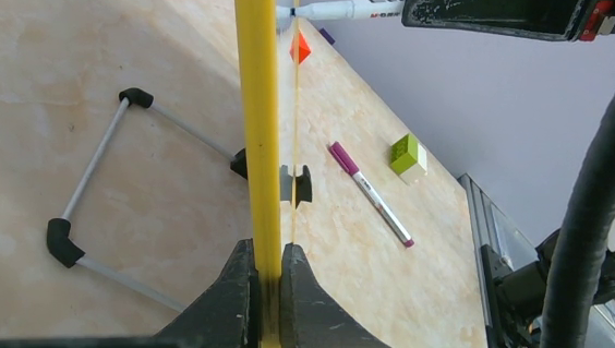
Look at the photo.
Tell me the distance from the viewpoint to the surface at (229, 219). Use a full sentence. The surface at (229, 219) appears at a camera distance of 33.5 centimeters.
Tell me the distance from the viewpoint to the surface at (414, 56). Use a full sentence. The surface at (414, 56) appears at a camera distance of 82.2 centimeters.
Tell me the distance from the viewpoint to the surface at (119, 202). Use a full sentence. The surface at (119, 202) appears at a camera distance of 27.0 centimeters.
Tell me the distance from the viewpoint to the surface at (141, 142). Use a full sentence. The surface at (141, 142) appears at a camera distance of 31.5 centimeters.
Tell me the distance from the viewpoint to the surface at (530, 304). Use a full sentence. The surface at (530, 304) appears at a camera distance of 59.8 centimeters.
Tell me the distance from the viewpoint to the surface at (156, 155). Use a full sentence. The surface at (156, 155) appears at a camera distance of 31.8 centimeters.
